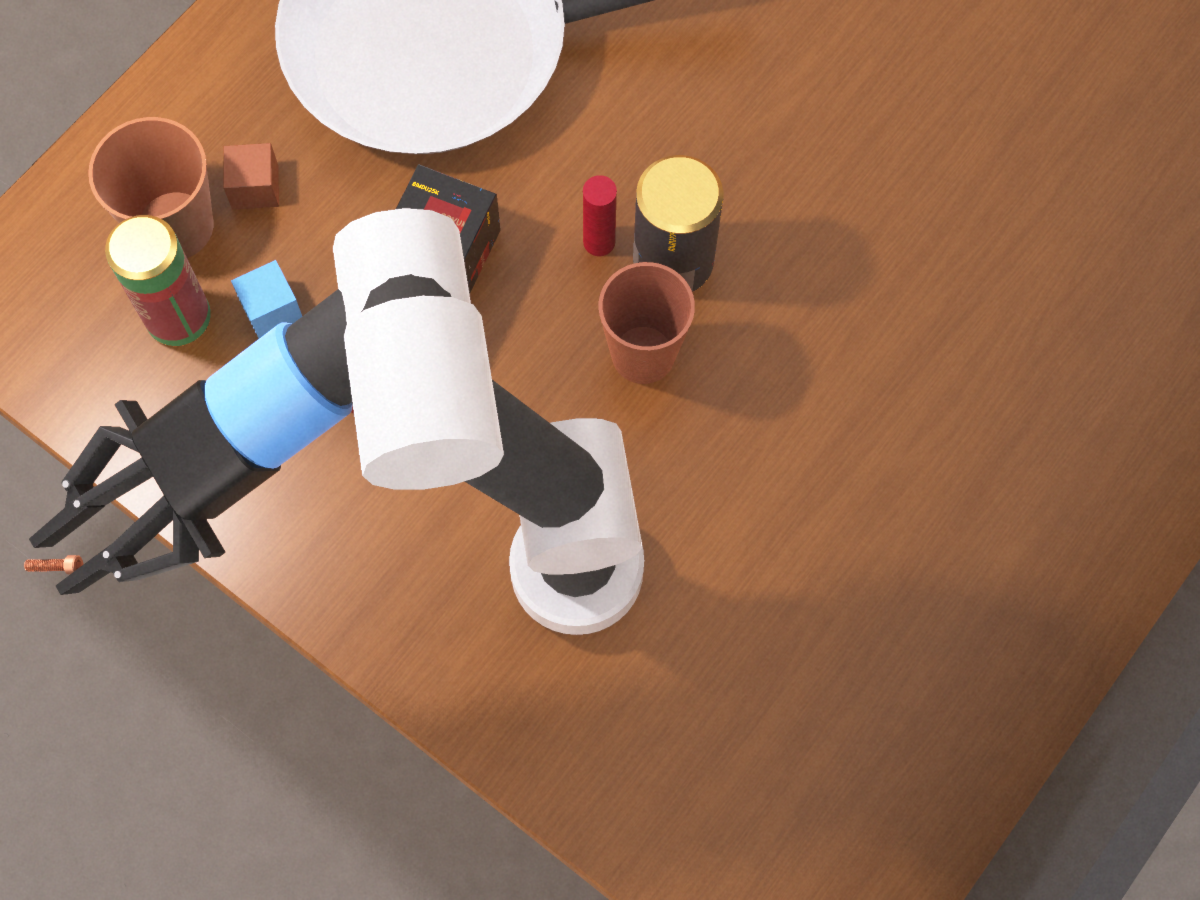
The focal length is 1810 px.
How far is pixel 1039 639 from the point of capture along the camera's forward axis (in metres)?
1.374

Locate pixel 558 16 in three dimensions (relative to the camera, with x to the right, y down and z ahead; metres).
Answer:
(-0.035, -0.361, 1.507)

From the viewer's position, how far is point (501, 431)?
1032 mm

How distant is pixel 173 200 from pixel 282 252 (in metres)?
0.102

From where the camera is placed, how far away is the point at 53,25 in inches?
89.70

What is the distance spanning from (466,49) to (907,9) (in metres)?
0.382

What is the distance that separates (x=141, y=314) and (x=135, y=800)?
2.460 ft

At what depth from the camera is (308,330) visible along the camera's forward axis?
108.6 cm

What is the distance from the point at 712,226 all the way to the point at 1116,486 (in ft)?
1.240

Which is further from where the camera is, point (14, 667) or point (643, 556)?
point (14, 667)

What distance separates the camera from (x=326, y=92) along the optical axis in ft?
5.007

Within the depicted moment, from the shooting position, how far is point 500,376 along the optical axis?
1.445 m

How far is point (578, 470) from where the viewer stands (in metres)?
1.141

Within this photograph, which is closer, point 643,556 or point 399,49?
point 643,556

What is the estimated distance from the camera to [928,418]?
1.434 meters

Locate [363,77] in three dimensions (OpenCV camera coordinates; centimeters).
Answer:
(-20.0, -31.5, 153.1)

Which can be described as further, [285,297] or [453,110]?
[453,110]
